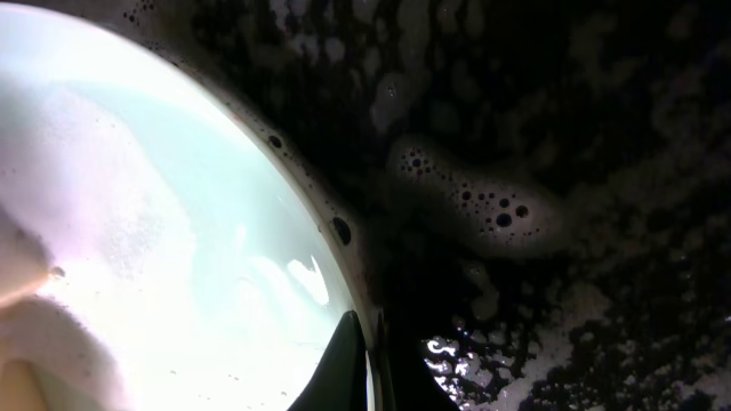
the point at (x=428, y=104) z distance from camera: 8 cm
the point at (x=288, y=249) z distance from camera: 10 cm
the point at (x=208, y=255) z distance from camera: 10 cm
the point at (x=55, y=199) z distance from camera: 11 cm
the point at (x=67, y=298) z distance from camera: 12 cm
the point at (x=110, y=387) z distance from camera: 13 cm
